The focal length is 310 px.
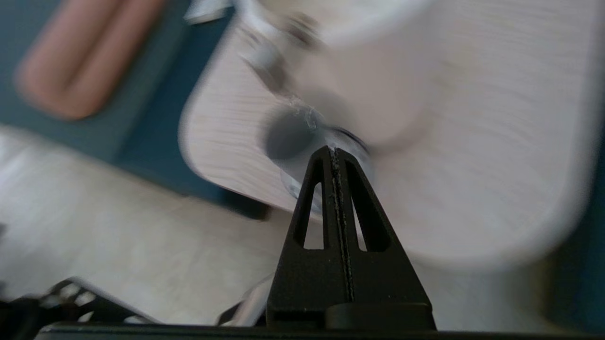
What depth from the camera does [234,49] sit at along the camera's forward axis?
65.5 centimetres

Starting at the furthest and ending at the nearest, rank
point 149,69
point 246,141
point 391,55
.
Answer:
point 149,69
point 246,141
point 391,55

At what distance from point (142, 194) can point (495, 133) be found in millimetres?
1742

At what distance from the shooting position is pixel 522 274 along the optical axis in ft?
3.05

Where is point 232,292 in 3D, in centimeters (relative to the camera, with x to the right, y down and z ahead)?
(-30.1, 51.7, 128.1)

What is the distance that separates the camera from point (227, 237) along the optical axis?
1381mm

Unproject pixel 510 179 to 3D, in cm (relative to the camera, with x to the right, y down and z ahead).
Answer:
(26.6, 1.2, 38.6)

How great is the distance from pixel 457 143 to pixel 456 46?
17.1cm

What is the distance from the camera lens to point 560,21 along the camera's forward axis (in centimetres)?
44.2

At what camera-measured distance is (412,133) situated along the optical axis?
450 mm

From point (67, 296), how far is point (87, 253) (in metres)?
1.32

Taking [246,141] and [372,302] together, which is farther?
[246,141]

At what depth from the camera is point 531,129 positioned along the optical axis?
1.311 feet

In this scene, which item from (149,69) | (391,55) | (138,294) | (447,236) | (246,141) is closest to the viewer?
(391,55)

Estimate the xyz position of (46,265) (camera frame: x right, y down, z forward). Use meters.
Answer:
(-1.541, 0.570, 1.791)

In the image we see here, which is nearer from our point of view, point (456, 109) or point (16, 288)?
point (456, 109)

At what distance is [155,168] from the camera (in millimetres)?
1028

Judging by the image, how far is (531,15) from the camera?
45.9cm

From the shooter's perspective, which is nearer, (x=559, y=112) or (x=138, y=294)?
(x=559, y=112)

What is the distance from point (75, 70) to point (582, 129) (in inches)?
50.18

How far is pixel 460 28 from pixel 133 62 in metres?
1.14

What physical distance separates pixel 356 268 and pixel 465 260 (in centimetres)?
35.6

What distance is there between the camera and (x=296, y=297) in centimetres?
6.9
